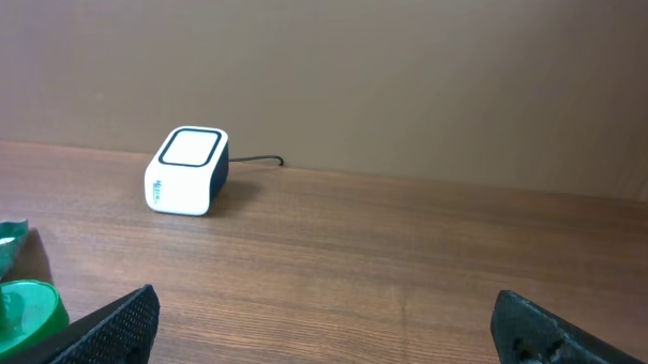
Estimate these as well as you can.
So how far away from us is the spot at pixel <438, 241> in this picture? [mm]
460 mm.

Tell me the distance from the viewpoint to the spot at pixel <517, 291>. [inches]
About 15.0 in from the camera.

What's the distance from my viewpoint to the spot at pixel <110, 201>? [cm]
It's 49.4 cm away.

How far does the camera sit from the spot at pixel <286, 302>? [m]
Looks like 0.345 m.

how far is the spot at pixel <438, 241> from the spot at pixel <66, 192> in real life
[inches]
Roughly 21.1 in.

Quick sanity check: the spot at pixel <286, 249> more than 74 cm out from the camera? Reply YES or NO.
NO.

